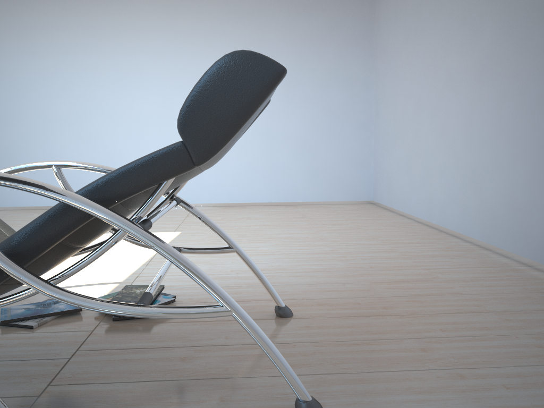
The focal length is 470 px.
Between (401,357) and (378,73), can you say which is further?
(378,73)

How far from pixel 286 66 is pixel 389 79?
1.30 metres

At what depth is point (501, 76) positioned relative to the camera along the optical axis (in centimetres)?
309

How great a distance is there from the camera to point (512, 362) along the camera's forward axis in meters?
1.55

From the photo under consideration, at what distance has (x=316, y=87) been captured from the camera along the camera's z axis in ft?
19.5

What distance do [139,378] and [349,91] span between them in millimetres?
5127

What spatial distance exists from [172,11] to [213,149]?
5.17 metres

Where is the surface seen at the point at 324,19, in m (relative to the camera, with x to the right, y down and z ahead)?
(0.66, -2.29, 5.87)

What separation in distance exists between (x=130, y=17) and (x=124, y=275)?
4.13 metres

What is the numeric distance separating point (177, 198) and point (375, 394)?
102cm

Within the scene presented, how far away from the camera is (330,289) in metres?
2.38

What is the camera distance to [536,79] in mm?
2718

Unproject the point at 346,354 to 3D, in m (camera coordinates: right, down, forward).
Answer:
(0.26, 0.52, 1.63)

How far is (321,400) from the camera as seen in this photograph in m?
1.32

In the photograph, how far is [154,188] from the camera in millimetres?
1313

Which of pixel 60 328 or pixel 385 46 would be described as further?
pixel 385 46

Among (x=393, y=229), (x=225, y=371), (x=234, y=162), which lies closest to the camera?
(x=225, y=371)

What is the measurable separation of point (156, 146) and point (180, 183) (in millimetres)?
4674

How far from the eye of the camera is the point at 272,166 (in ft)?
19.8

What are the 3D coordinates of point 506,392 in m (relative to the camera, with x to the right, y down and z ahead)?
(0.68, 0.54, 1.36)

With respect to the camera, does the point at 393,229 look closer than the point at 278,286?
No

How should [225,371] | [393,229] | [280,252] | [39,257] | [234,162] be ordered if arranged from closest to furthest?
[39,257], [225,371], [280,252], [393,229], [234,162]

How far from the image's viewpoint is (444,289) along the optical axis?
2.36m
